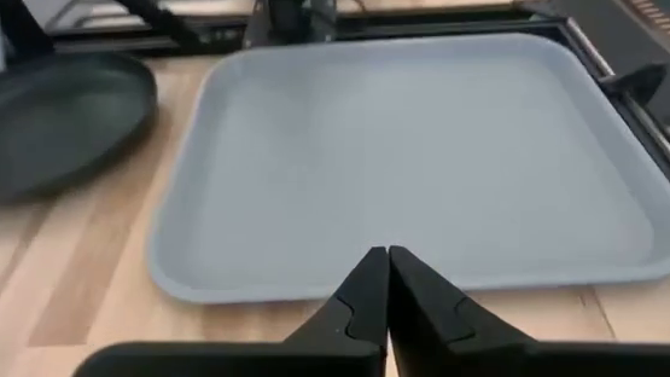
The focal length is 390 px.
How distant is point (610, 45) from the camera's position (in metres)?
0.480

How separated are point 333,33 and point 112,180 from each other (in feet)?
1.087

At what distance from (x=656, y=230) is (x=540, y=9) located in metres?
0.382

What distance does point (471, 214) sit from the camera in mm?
347

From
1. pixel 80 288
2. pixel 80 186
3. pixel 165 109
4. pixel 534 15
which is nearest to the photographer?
pixel 80 288

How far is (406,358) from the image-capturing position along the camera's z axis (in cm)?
8.4

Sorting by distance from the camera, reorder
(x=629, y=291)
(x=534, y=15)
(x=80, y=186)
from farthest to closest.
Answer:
(x=534, y=15)
(x=80, y=186)
(x=629, y=291)

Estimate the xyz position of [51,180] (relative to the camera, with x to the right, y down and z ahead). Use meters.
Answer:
(-0.265, -0.007, 0.377)

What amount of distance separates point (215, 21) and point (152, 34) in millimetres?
91

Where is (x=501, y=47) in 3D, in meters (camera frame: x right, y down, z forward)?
(0.220, -0.185, 0.516)

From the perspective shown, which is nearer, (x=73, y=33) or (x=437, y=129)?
(x=437, y=129)

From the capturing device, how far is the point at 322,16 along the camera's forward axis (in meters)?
0.546

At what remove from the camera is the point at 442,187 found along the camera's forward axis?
37.0cm

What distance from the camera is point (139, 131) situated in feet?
1.411

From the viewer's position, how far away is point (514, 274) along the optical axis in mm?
294

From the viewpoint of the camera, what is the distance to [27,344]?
302 millimetres

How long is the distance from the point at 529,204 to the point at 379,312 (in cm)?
32.9

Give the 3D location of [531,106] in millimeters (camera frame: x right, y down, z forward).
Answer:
(224, -93, 443)

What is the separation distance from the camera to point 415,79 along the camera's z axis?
1.631ft

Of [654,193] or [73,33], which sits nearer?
[654,193]

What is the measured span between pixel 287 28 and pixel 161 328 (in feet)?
1.323

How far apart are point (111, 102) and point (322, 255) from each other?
0.348m

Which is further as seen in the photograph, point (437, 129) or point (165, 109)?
point (165, 109)
